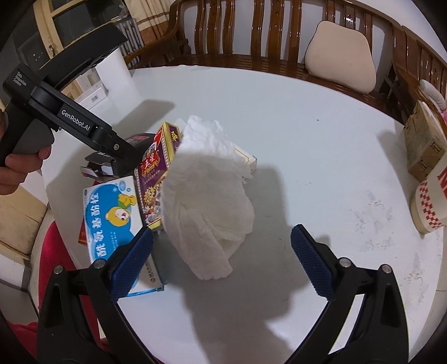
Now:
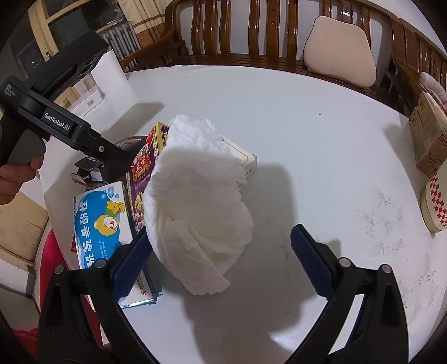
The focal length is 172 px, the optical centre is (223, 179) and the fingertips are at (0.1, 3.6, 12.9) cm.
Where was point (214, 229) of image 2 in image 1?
[221, 218]
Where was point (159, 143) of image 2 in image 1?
[168, 142]
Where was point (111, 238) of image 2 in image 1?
[122, 228]
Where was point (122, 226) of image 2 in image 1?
[133, 218]
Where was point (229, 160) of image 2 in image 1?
[236, 158]
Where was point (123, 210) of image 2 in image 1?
[134, 203]
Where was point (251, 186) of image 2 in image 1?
[251, 184]
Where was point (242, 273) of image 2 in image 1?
[243, 260]
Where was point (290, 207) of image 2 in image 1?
[284, 205]
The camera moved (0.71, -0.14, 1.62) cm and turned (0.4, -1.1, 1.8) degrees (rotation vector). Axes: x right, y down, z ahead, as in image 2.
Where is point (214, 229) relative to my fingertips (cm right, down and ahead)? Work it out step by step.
In image 1: (221, 218)
Lens distortion: small
Without the rotation = (221, 218) rotated by (-0.4, 1.1, -1.8) degrees = (226, 219)
Parallax in x = 226 - 214 = 12 px
Pixels from centre = 226 - 223 = 3 px
Depth = (focal length * move right - pixels from centre * move ahead) / parallax = (172 * 0.71 - 3 * 1.62) / 12 = (122.12 - 4.86) / 12 = 117.26 / 12 = 9.8 cm
Right of the camera = (x - centre x) * depth / focal length = (214 - 223) * 9.8 / 172 = -0.5 cm
Down from the camera = (y - centre y) * depth / focal length = (229 - 179) * 9.8 / 172 = 2.8 cm
Offset = (right, down, depth) - fingertips = (-0.5, 2.8, 9.8) - (0.1, 3.6, 12.9) = (-0.6, -0.8, -3.1) cm
Between the fingers? maybe
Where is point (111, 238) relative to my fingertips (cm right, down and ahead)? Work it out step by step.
In image 1: (122, 228)
Lens distortion: too large to triangulate
Depth by eye ≈ 11.2 cm
Right of the camera ≈ -9.1 cm
Down from the camera ≈ 4.7 cm
Offset = (right, down, depth) - fingertips = (-9.1, 4.7, 11.2) - (0.1, 3.6, 12.9) = (-9.2, 1.1, -1.7) cm
Between the fingers? no
